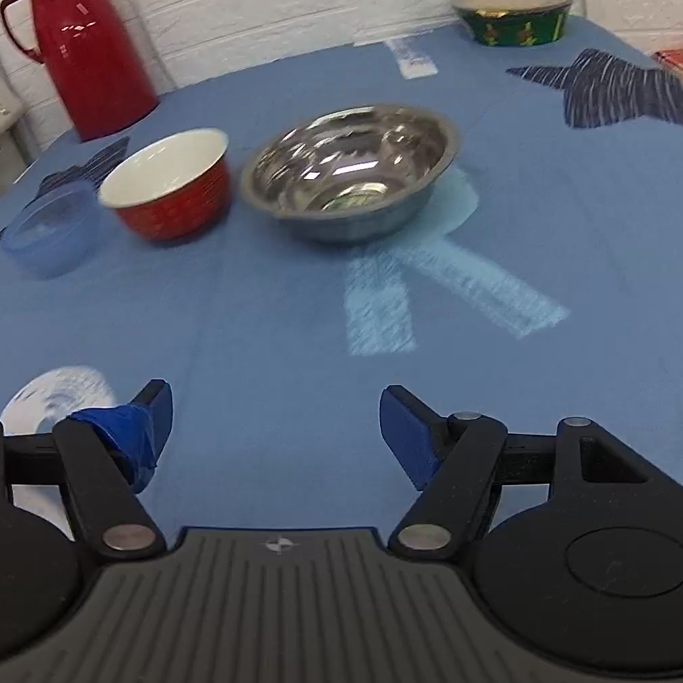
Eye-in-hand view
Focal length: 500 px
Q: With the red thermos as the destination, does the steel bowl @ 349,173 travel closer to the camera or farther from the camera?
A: Farther
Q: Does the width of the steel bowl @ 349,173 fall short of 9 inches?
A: Yep
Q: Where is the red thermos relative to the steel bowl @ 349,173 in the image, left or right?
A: Left
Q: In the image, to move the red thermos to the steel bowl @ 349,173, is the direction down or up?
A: Down
